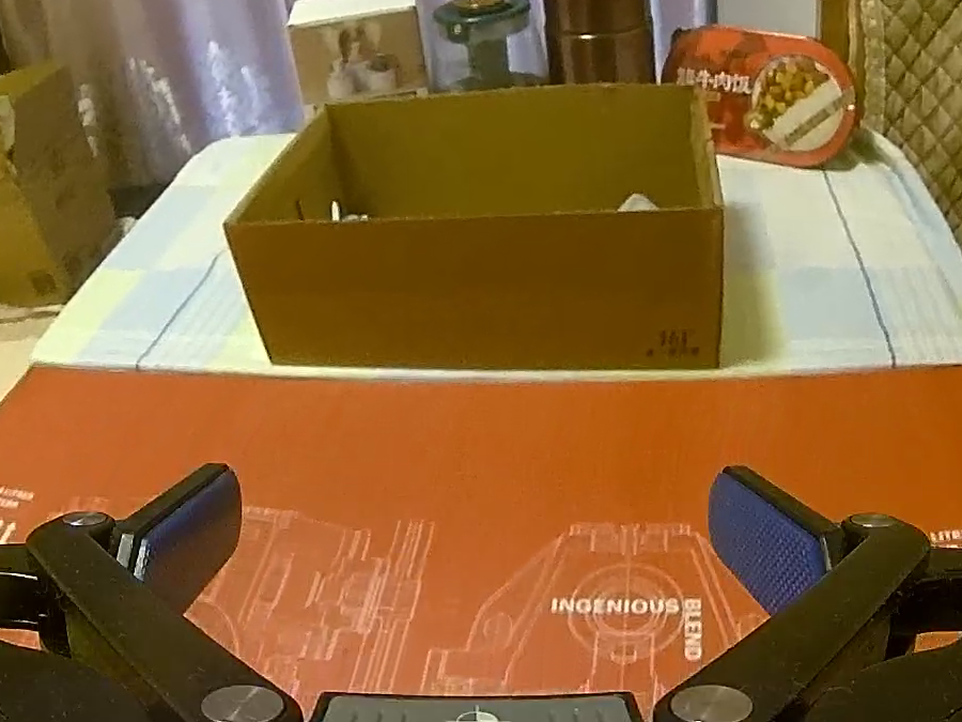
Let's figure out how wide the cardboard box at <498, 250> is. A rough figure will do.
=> roughly 13 inches
